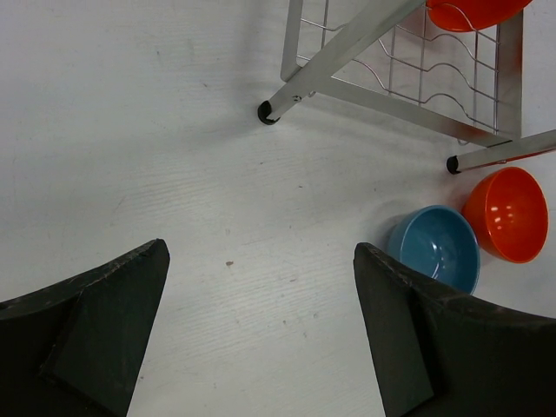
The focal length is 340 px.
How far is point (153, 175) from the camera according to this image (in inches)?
11.48

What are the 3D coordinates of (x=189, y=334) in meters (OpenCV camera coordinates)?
(-0.071, 0.105, 0.293)

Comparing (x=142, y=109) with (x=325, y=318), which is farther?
(x=325, y=318)

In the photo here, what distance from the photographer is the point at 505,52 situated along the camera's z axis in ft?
1.318

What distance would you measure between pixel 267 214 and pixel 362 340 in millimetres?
171

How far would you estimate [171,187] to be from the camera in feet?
0.974

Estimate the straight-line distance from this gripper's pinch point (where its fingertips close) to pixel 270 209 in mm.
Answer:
183

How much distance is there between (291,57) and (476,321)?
0.845 feet

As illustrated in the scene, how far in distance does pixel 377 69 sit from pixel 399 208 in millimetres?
165

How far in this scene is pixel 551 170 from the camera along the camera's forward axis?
514 millimetres

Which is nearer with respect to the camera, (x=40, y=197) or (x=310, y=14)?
(x=40, y=197)

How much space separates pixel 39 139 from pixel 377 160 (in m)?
0.326

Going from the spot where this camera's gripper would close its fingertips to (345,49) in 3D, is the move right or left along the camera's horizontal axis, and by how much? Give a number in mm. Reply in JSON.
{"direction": "right", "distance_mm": 52}

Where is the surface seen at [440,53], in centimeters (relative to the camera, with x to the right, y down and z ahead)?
(22.2, -20.8, 44.3)

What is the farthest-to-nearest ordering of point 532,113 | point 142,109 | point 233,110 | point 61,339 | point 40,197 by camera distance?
point 532,113 → point 233,110 → point 142,109 → point 40,197 → point 61,339

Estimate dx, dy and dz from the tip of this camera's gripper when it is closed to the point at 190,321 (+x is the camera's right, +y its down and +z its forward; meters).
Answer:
(-0.065, 0.078, 0.145)

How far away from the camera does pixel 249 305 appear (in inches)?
12.43

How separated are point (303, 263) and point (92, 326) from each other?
263 mm

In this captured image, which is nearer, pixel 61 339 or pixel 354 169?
pixel 61 339

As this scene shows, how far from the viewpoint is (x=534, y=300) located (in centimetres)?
47.4

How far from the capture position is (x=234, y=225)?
0.316 meters

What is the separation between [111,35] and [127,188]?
0.434 ft

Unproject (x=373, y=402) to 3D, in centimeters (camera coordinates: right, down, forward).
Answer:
(10.9, 20.3, 35.9)

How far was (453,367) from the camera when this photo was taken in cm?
6.7

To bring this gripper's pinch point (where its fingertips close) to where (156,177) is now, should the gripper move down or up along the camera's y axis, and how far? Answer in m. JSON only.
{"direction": "up", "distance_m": 0.046}

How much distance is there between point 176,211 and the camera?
0.297m

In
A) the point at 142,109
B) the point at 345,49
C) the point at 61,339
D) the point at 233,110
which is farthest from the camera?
the point at 233,110
